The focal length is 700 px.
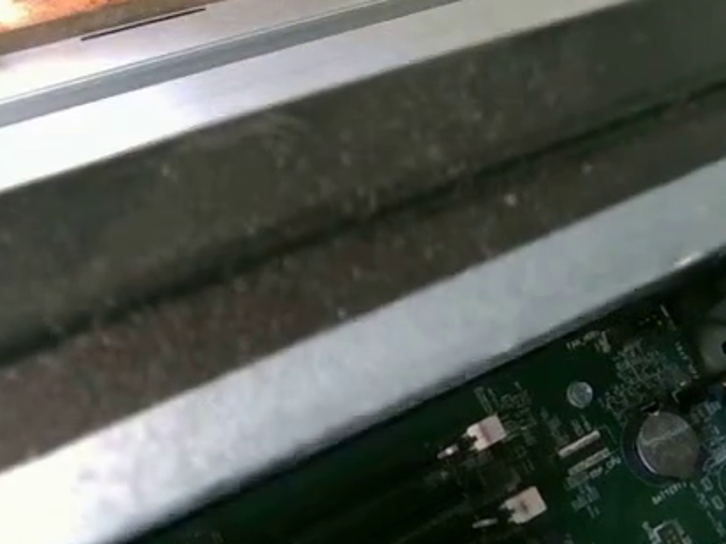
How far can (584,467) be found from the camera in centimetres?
19.6

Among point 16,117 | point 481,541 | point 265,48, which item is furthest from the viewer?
point 265,48

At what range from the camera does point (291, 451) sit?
1.39 inches

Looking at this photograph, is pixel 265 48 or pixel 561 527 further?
pixel 265 48

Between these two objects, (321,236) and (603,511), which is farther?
(603,511)

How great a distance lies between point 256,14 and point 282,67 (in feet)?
0.077

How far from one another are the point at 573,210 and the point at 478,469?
0.502 ft

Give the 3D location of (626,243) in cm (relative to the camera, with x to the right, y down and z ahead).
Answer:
(1.7, -0.2, 4.4)

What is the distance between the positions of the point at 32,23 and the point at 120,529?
0.776 feet

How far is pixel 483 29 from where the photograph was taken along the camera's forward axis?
0.915 ft

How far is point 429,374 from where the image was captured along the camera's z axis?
0.126 feet

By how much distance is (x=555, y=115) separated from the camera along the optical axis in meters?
0.045

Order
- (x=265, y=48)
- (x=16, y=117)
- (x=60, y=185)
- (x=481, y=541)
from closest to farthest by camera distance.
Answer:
(x=60, y=185) → (x=481, y=541) → (x=16, y=117) → (x=265, y=48)

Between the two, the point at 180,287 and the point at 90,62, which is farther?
the point at 90,62

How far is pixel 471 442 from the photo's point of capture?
0.584 ft

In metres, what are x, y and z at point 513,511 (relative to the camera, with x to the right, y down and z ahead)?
(0.038, 0.060, 0.170)

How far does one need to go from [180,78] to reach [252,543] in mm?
156

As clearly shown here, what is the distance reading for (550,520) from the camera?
18.8 centimetres

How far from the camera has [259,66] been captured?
9.87 inches

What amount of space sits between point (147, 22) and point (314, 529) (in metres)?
0.179

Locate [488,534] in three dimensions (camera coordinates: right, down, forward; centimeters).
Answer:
(3.3, 6.9, 17.7)

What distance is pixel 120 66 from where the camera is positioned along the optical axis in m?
0.239
